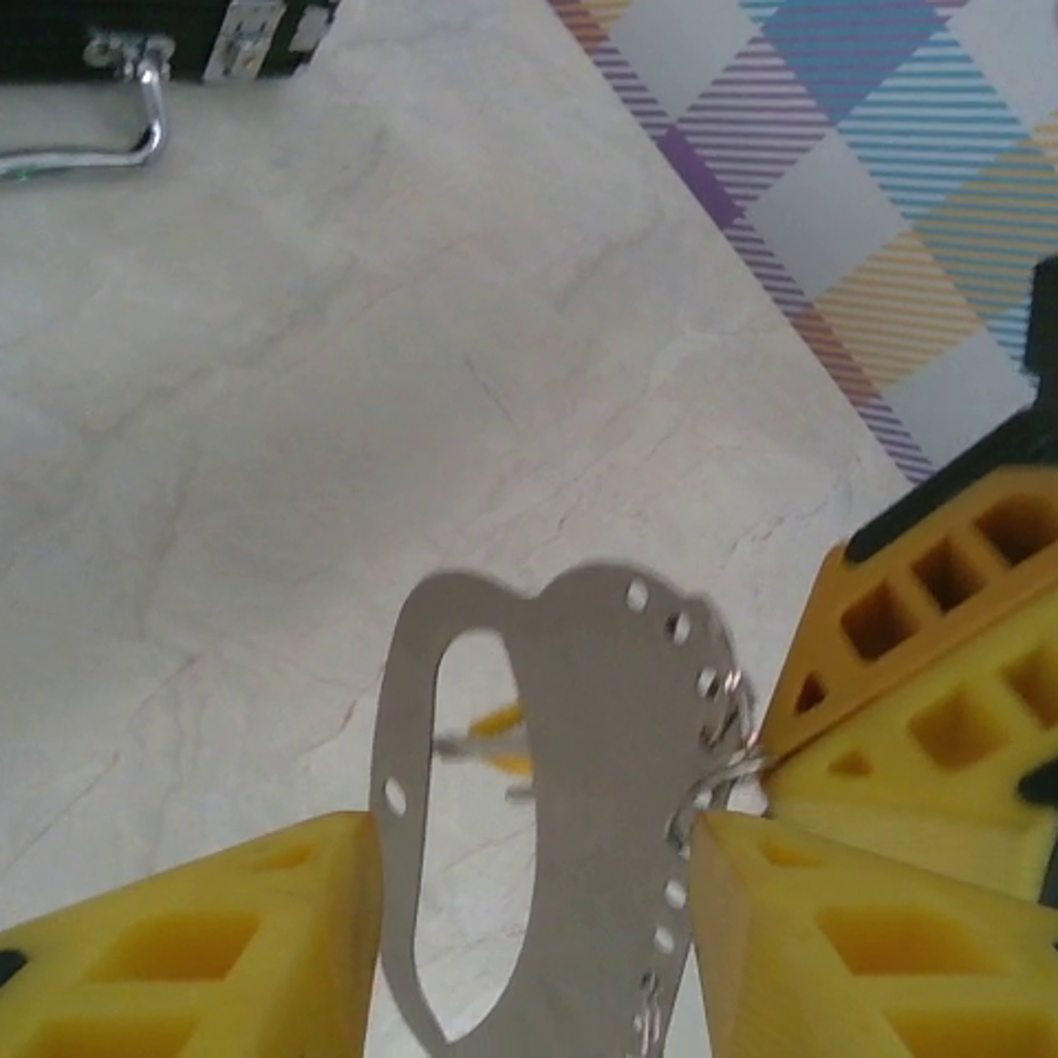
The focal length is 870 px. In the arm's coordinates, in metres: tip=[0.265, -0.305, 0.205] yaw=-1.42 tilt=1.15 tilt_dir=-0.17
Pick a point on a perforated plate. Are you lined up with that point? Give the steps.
Perforated plate: pixel (620, 699)
Where the gripper would land if it went straight down: (123, 1007)
Gap right in the image: about 0.030 m
Gap up in the image: about 0.033 m
Image right, in the arm's axes = (cos(yaw), sin(yaw)) = (cos(-1.42), sin(-1.42)) = (0.150, -0.989)
Image up, in the arm's axes = (-sin(yaw), cos(yaw)) = (0.989, 0.150)
Move = gap right * image right + gap up * image up = 0.030 * (0.150, -0.989) + 0.033 * (0.989, 0.150) = (0.037, -0.025) m
Goal = tip + move = (0.265, -0.305) + (0.037, -0.025) = (0.302, -0.330) m
Distance to move = sqrt(0.037^2 + (-0.025)^2) = 0.045 m
Lined up (within 0.02 m)? 0.045 >= 0.02, so no
